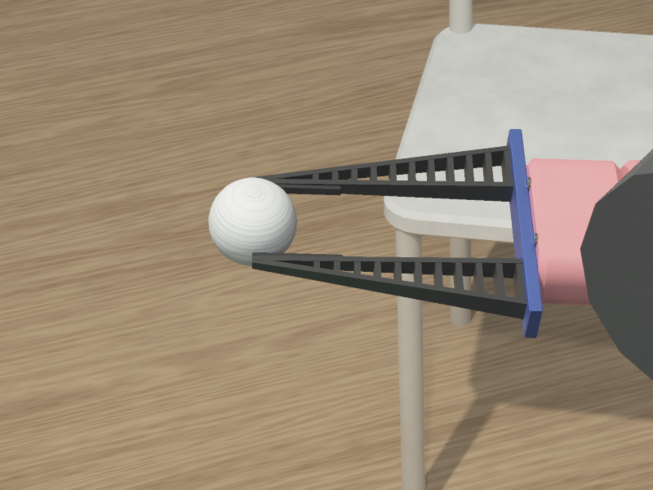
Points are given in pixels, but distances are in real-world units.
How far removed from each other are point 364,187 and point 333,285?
1.781 metres

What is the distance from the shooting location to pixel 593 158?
6.685ft

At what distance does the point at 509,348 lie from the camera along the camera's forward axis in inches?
98.36

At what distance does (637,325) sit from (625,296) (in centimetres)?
1.2

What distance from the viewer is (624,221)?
62.5 centimetres

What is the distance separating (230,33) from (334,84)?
258mm

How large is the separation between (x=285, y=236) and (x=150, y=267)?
1875mm

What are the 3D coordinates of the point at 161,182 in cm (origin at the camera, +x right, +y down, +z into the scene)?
(-25.5, -9.6, 285.6)

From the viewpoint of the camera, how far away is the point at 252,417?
2407 mm

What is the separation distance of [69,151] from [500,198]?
2143 mm

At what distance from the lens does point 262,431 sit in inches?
93.88

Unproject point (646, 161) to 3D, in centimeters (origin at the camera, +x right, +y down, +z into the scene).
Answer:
(10.8, -2.8, 62.4)

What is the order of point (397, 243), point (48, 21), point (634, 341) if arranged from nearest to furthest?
point (634, 341) < point (397, 243) < point (48, 21)

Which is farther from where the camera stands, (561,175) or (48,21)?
(48,21)

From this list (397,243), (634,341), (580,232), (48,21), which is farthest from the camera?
(48,21)

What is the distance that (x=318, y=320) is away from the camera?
2564mm

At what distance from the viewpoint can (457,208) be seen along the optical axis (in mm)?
1971

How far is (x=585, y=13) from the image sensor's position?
10.576 ft

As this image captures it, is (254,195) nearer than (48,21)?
Yes

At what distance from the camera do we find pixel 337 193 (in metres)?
0.848

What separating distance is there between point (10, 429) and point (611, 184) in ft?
5.524

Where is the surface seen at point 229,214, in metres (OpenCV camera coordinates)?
(-0.043, -0.013, 0.815)
